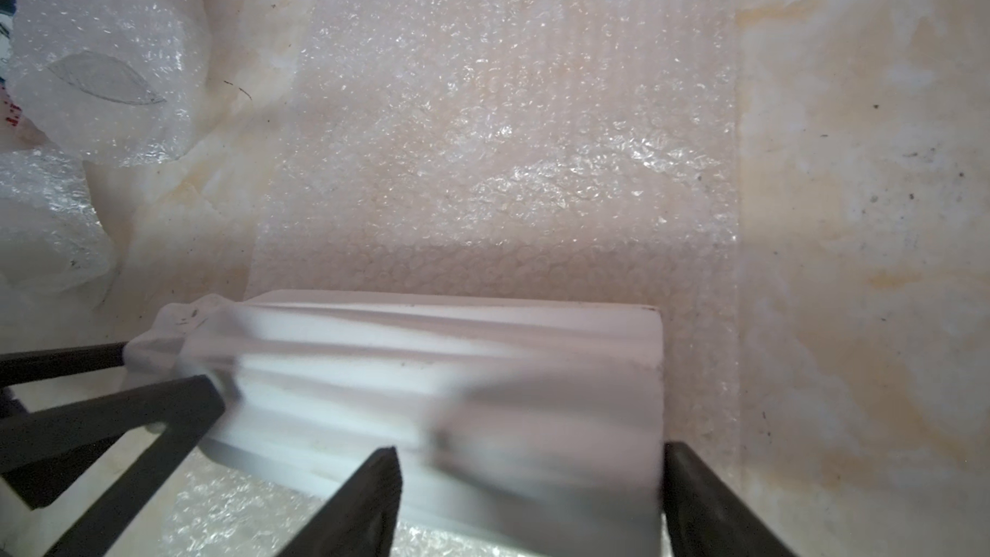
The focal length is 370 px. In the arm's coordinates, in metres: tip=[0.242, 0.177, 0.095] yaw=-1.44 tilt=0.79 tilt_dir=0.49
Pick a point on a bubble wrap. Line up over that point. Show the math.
Bubble wrap: pixel (509, 109)
Spot straight below the gripper: (588, 430)
Gap right in the picture ≈ -0.041 m
Gap up in the picture ≈ 0.171 m
Picture right, in the arm's axes = (cos(yaw), sin(yaw)) = (cos(-1.44), sin(-1.44)) = (0.130, -0.991)
Picture up, in the arm's axes = (-sin(yaw), cos(yaw)) = (0.991, 0.130)
Move = gap right × picture right + gap up × picture up = -0.041 × (0.130, -0.991) + 0.171 × (0.991, 0.130) = (0.164, 0.063) m
Goal = tip + move = (0.242, 0.177) + (0.164, 0.063) = (0.406, 0.240) m
Distance to move = √(0.164² + 0.063²) = 0.176 m
Already lined up (within 0.02 m)? 0.176 ≥ 0.02, so no
